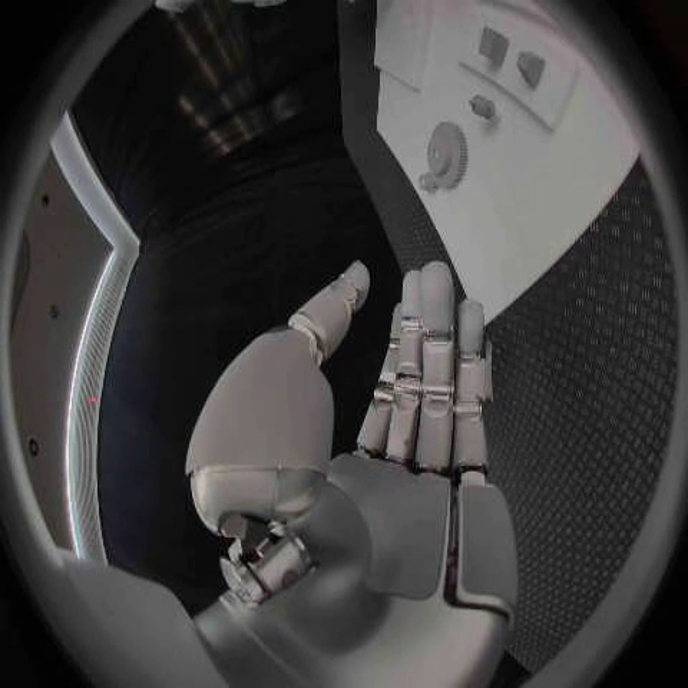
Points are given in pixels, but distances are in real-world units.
point column 241, row 208–point column 414, row 156 distance ... 1047 mm
point column 508, row 354 depth (from camera) ... 159 mm
nearest to cam (point column 241, row 208|the gear at column 446, row 148) ... the gear at column 446, row 148
camera distance difference point column 194, row 255 vs point column 466, row 171 ... 719 mm
depth diff point column 195, row 250 - point column 414, row 156 ... 668 mm
point column 510, row 258 camera distance ... 129 mm
